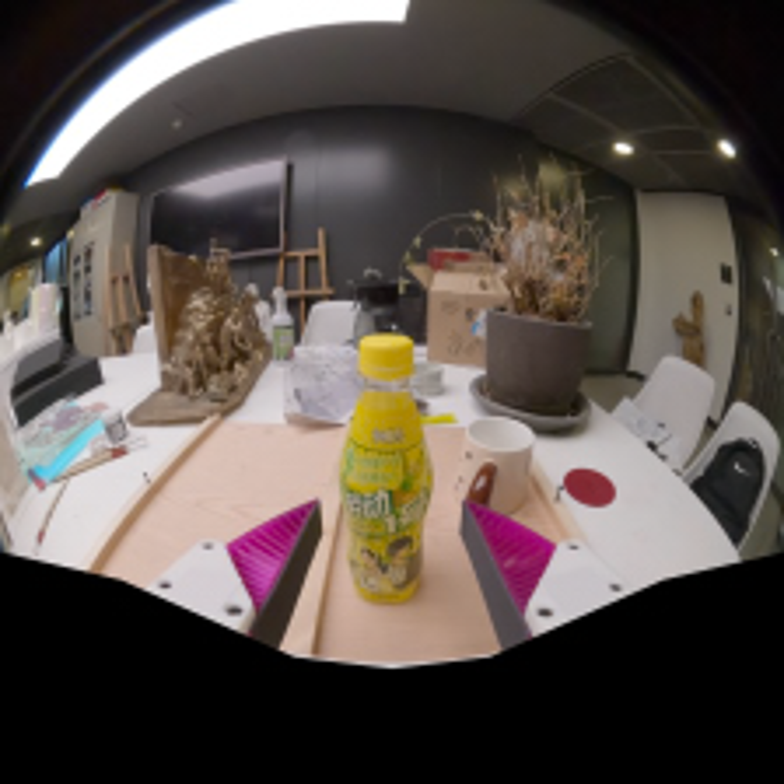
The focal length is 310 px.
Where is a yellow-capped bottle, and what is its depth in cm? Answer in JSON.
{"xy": [386, 474], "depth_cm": 17.2}
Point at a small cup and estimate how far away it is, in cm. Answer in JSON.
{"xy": [502, 456], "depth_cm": 30.3}
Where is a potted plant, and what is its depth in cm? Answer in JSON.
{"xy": [540, 309], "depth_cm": 51.9}
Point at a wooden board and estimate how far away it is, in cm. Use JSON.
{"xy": [211, 481], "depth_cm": 37.1}
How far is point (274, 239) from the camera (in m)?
2.17
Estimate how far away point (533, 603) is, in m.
0.07
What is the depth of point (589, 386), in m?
2.83
